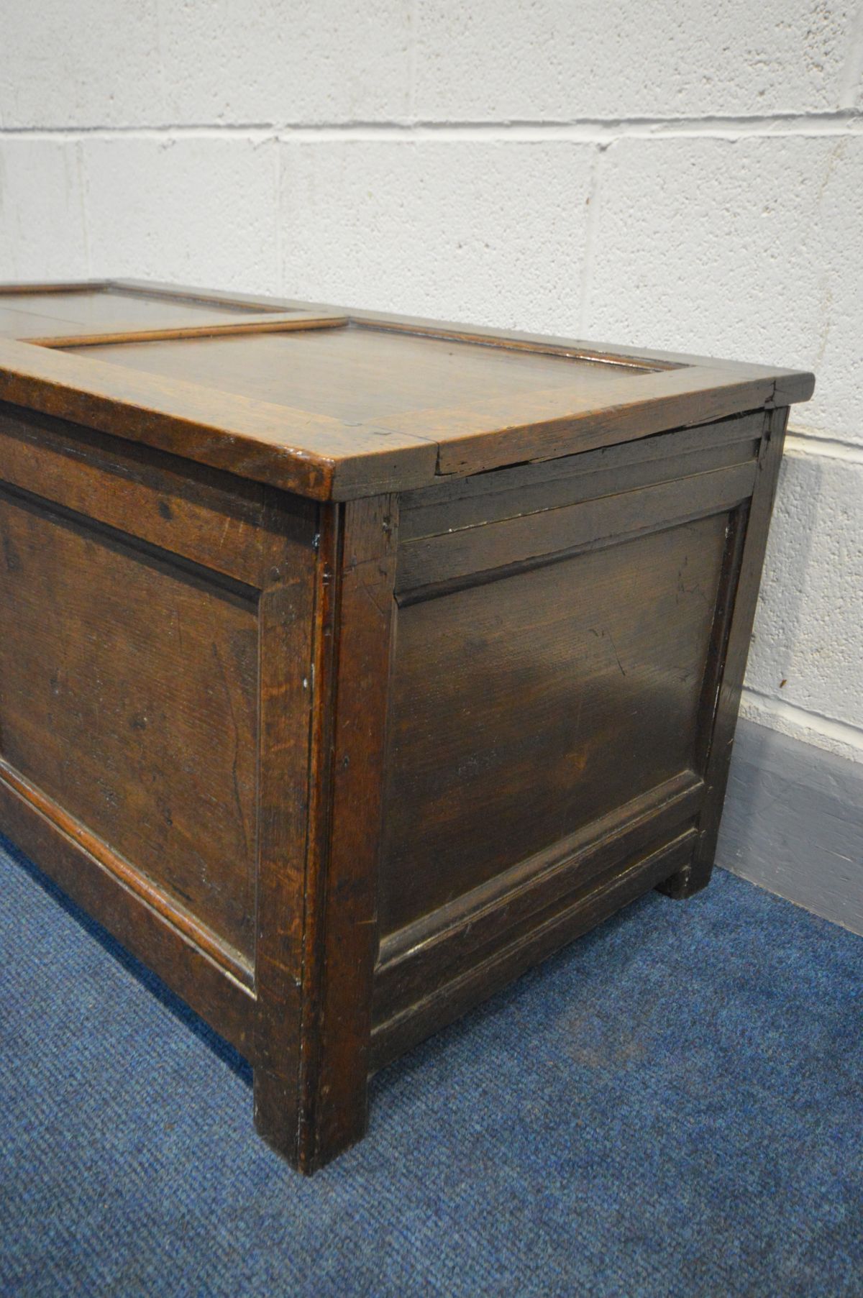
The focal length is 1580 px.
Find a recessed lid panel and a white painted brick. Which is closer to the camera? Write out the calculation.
Recessed lid panel: pixel (364, 367), depth ≈ 146.5 cm
White painted brick: pixel (440, 229), depth ≈ 188.1 cm
Depths: 146.5 < 188.1
Answer: recessed lid panel
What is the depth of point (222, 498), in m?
1.163
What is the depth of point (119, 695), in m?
1.355
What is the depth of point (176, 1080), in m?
1.367
